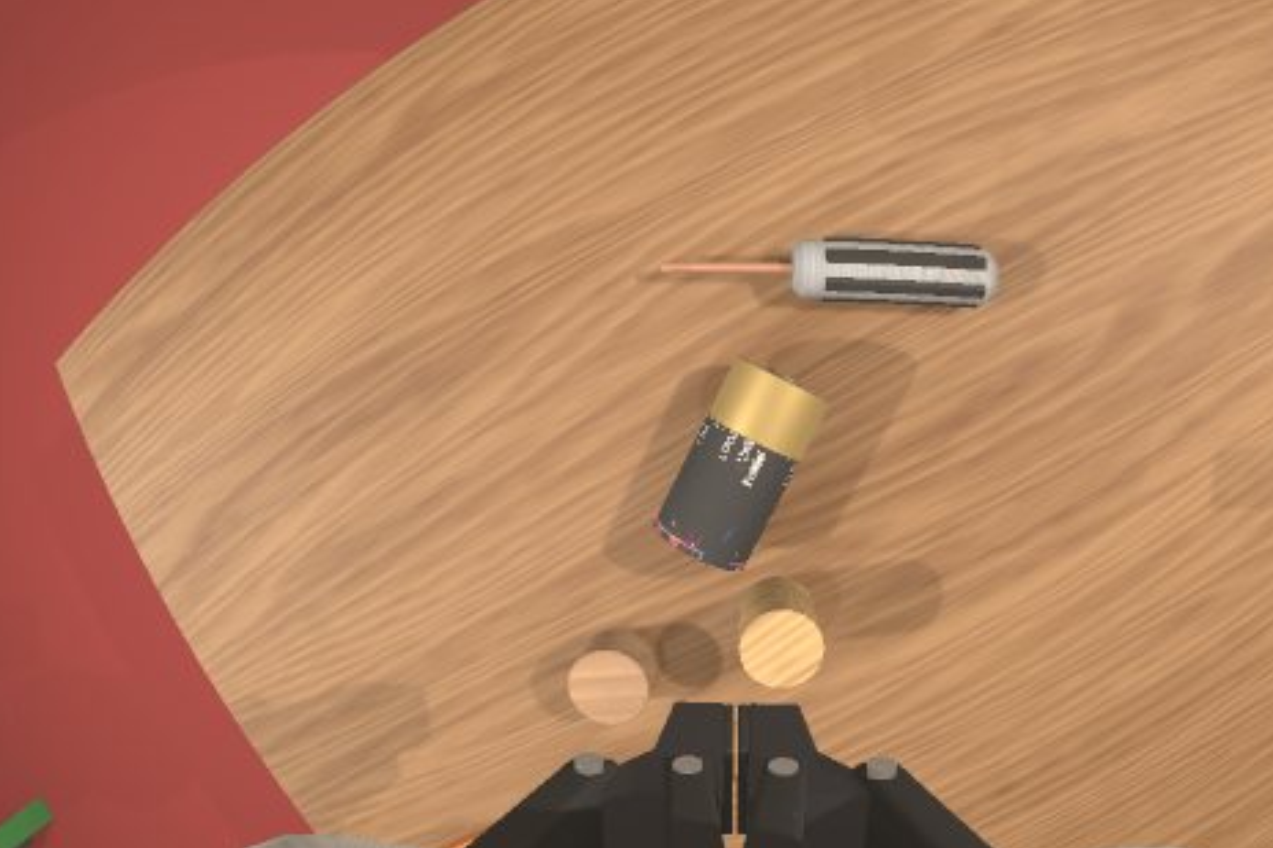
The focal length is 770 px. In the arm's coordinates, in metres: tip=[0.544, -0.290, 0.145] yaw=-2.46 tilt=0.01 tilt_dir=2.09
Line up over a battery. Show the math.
Battery: at (739, 465)
Spot straight below the gripper: (739, 559)
Gap right in the image ≈ 0.000 m
Gap up in the image ≈ 0.038 m
Image right, in the arm's axes = (cos(yaw), sin(yaw)) = (cos(-2.46), sin(-2.46)) = (-0.777, -0.630)
Image up, in the arm's axes = (-sin(yaw), cos(yaw)) = (0.630, -0.777)
Move = gap right × image right + gap up × image up = 0.000 × (-0.777, -0.630) + 0.038 × (0.630, -0.777) = (0.024, -0.030) m
Goal = tip + move = (0.544, -0.290) + (0.024, -0.030) = (0.568, -0.320) m
Length of the move = √(0.024² + (-0.030)²) = 0.038 m
Lined up before moving (within 0.02 m)? 0.038 ≥ 0.02, so no
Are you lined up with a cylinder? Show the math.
Cylinder: at (780, 632)
Spot straight below the gripper: (739, 559)
Gap right in the image ≈ 0.013 m
Gap up in the image ≈ -0.014 m
Image right, in the arm's axes = (cos(yaw), sin(yaw)) = (cos(-2.46), sin(-2.46)) = (-0.777, -0.630)
Image up, in the arm's axes = (-sin(yaw), cos(yaw)) = (0.630, -0.777)
Move = gap right × image right + gap up × image up = 0.013 × (-0.777, -0.630) + (-0.014) × (0.630, -0.777) = (-0.019, 0.003) m
Goal = tip + move = (0.544, -0.290) + (-0.019, 0.003) = (0.525, -0.287) m
Length of the move = √((-0.019)² + 0.003²) = 0.019 m
Lined up (within 0.02 m)? 0.019 < 0.02, so yes
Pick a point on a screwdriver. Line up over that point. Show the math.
Screwdriver: at (879, 273)
Spot straight below the gripper: (739, 559)
Gap right in the image ≈ 0.042 m
Gap up in the image ≈ 0.098 m
Image right, in the arm's axes = (cos(yaw), sin(yaw)) = (cos(-2.46), sin(-2.46)) = (-0.777, -0.630)
Image up, in the arm's axes = (-sin(yaw), cos(yaw)) = (0.630, -0.777)
Move = gap right × image right + gap up × image up = 0.042 × (-0.777, -0.630) + 0.098 × (0.630, -0.777) = (0.029, -0.103) m
Goal = tip + move = (0.544, -0.290) + (0.029, -0.103) = (0.573, -0.393) m
Length of the move = √(0.029² + (-0.103)²) = 0.107 m
Lined up before moving (within 0.02 m)? 0.107 ≥ 0.02, so no
